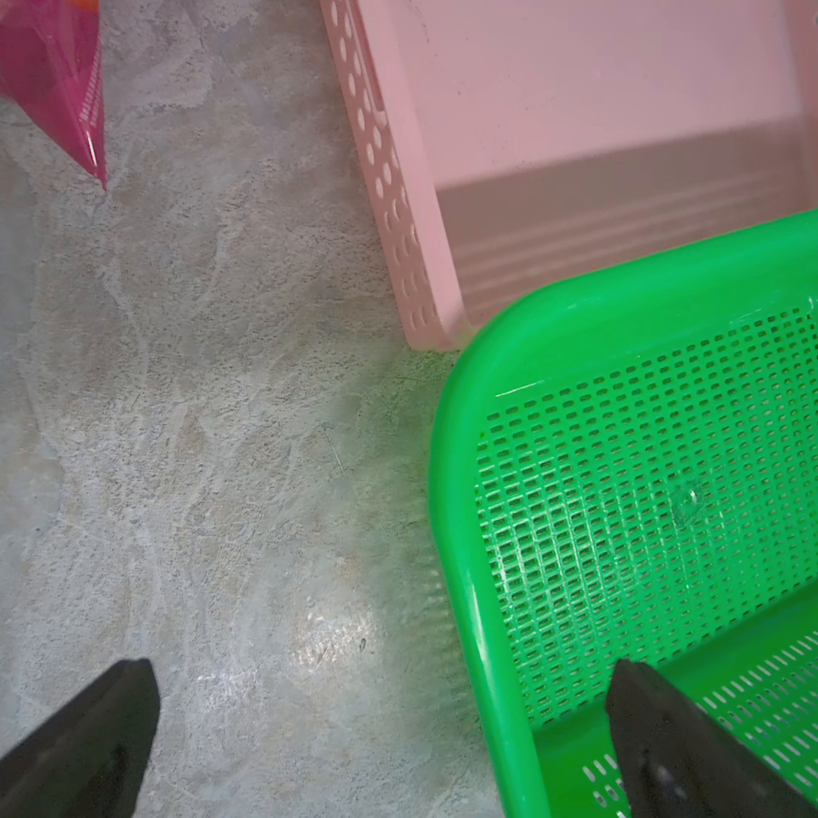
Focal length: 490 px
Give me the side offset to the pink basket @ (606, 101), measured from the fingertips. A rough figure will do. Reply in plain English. Seen from the wrist camera, the pink basket @ (606, 101) is offset from the fingertips by 13 cm to the right.
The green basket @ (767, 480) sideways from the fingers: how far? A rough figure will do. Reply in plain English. For the fingers to line up with the green basket @ (767, 480), the hand should shift 24 cm to the right.
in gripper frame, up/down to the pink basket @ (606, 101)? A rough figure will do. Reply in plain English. In the end effector frame, the vertical misalignment between the approach axis and the pink basket @ (606, 101) is 10 cm up.
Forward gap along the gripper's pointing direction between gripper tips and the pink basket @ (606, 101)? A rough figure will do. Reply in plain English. The forward offset of the pink basket @ (606, 101) from the gripper's fingertips along the approach axis is 26 cm.
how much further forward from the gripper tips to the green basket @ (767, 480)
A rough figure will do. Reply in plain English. Ignoring sideways offset, the green basket @ (767, 480) is ahead of the fingertips along the tool axis by 19 cm.
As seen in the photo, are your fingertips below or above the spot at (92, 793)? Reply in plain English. In the photo, the fingertips are above the spot at (92, 793).
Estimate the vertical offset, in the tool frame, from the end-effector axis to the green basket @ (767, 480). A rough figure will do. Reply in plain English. For the arm to point straight at the green basket @ (767, 480), its up/down shift in the tool frame is 10 cm down.
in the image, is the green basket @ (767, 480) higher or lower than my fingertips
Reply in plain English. In the image, the green basket @ (767, 480) appears higher than the fingertips.
